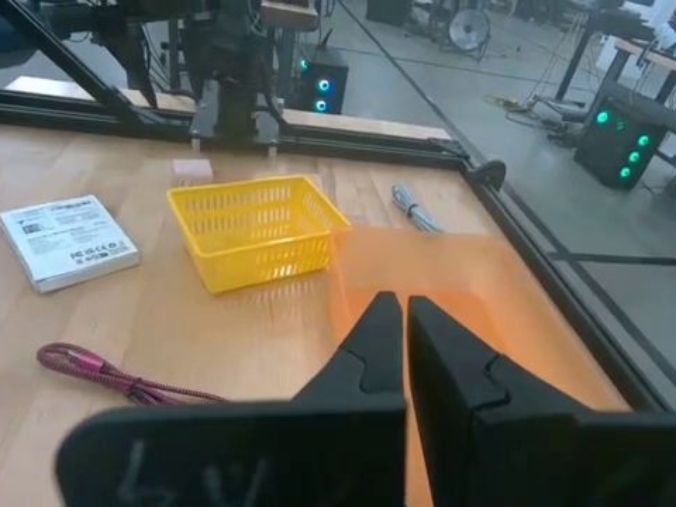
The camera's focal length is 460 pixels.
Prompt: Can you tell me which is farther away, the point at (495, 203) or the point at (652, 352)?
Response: Probably the point at (652, 352).

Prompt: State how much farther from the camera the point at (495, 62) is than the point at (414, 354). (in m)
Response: It's 4.76 m deeper.

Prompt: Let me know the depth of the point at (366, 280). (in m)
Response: 0.47 m, roughly.

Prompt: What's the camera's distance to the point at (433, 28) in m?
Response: 5.10 m.

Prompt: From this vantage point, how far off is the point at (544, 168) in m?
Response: The camera is 3.30 m from the point at (544, 168).

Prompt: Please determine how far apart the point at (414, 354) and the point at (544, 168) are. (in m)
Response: Estimated: 3.61 m.

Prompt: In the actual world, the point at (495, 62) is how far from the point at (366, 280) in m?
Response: That's roughly 5.14 m.

